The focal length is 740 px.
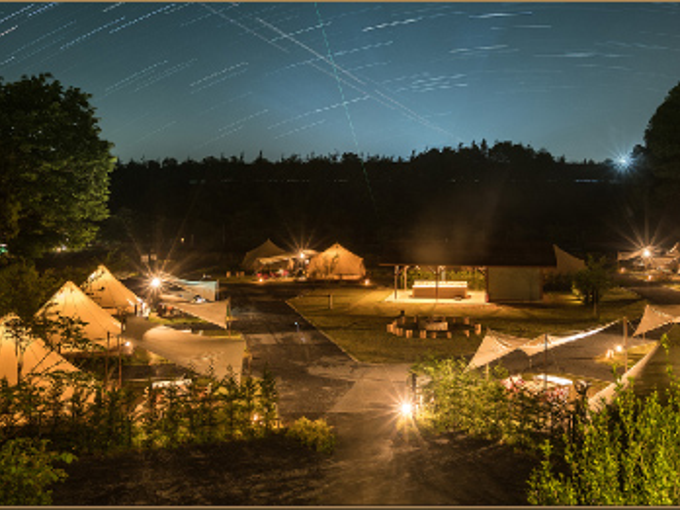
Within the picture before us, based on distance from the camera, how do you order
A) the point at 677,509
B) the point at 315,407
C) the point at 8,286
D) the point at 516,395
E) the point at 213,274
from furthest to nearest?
1. the point at 213,274
2. the point at 8,286
3. the point at 315,407
4. the point at 516,395
5. the point at 677,509

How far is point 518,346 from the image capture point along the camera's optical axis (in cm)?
1378

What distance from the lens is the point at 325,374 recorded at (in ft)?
58.1

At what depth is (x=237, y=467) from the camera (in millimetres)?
9487

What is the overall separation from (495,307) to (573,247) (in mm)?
41702

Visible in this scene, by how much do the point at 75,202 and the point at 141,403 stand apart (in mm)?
18526

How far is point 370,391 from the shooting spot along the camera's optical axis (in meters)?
15.6

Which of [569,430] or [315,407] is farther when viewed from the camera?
[315,407]

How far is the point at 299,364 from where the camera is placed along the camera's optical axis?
62.7 feet

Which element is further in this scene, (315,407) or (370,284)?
(370,284)

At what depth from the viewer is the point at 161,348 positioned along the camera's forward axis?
1474cm

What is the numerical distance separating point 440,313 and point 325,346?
9615mm

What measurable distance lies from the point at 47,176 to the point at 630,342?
21.3m

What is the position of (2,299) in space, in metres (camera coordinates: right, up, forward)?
(-4.39, -0.59, 10.21)

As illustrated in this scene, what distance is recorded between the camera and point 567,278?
41.4m

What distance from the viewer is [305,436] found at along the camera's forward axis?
1068 cm

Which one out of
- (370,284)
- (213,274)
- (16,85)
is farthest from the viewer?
(213,274)

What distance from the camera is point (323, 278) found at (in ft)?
159

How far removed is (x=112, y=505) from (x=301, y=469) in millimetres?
2340

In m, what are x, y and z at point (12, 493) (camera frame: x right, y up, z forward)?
(-2.62, -1.93, 6.27)

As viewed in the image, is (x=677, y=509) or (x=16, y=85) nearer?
(x=677, y=509)

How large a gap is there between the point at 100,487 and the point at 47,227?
2196cm

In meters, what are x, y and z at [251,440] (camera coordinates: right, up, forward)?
(-1.26, -2.68, 10.91)
